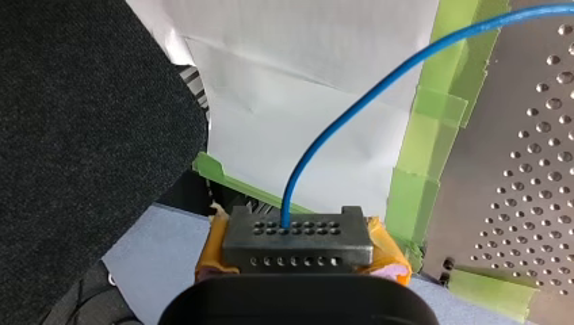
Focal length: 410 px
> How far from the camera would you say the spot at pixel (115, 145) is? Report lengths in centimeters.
44.9 cm
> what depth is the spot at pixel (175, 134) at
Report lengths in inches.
19.7 in
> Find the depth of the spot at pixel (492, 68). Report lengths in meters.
0.279 m
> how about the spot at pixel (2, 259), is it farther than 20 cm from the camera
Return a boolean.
true
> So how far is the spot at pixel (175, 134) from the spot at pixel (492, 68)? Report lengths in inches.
14.0 in
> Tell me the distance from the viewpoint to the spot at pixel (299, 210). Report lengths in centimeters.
53.0 cm
